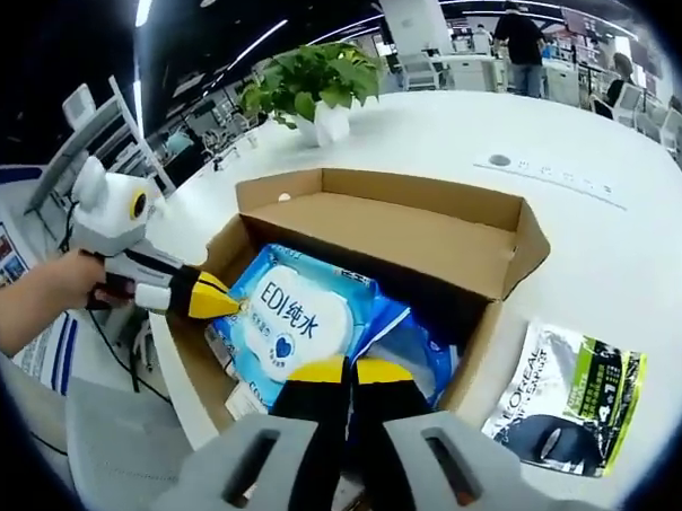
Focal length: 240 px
Give me the depth of the spot at (421, 67). Roughly is fine. Reply in plain English.
Maybe 2.2 meters.
Give me the depth of the spot at (232, 104). Roughly is fine. Reply in plain English.
Maybe 5.0 meters.
Give me the depth of the spot at (232, 239). Roughly is fine. Reply in plain English.
Maybe 0.3 meters.
Give me the depth of the spot at (461, 71). Roughly is fine. Reply in plain English.
Maybe 1.9 meters.
Give me the depth of the spot at (255, 62). Roughly is fine. Reply in plain English.
Maybe 4.6 meters.
As seen in the photo, which lies farther from the camera: the spot at (403, 308) or the spot at (442, 262)? Reply in plain English.
The spot at (442, 262), it's more distant.
I'd like to know the distance between the spot at (421, 67) and the spot at (461, 71). Roughly is fine. Reply in plain English.
Straight line: 0.5 meters.
What is the true 3D distance from the spot at (442, 262) to the spot at (232, 104)? Roughly is fine. Reply in plain English.
About 7.1 meters.
